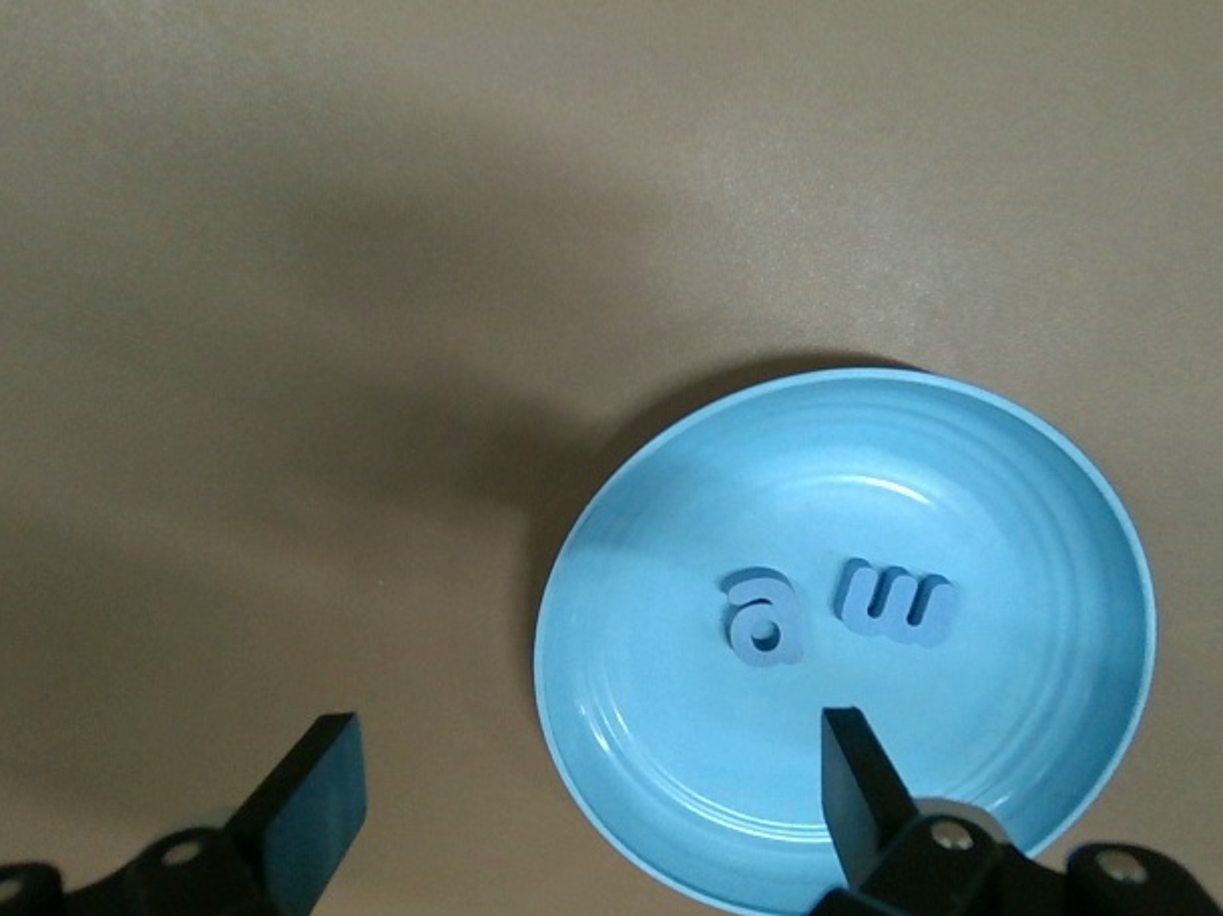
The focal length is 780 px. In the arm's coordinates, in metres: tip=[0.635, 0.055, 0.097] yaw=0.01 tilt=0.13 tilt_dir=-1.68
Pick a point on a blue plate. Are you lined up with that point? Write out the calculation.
Blue plate: pixel (641, 557)
Where the gripper would land: (611, 561)
Offset right in the picture ≈ 0.010 m
Offset up in the picture ≈ -0.001 m
Picture right, in the arm's axes = (cos(yaw), sin(yaw)) = (cos(0.01), sin(0.01)) = (1.000, 0.010)
Picture up, in the arm's axes = (-sin(yaw), cos(yaw)) = (-0.010, 1.000)
Move = offset right × picture right + offset up × picture up = 0.010 × (1.000, 0.010) + (-0.001) × (-0.010, 1.000) = (0.010, -0.001) m
Goal = tip + move = (0.635, 0.055) + (0.010, -0.001) = (0.645, 0.054) m
Length of the move = √(0.010² + (-0.001)²) = 0.010 m
Lined up (within 0.02 m)? 0.010 < 0.02, so yes
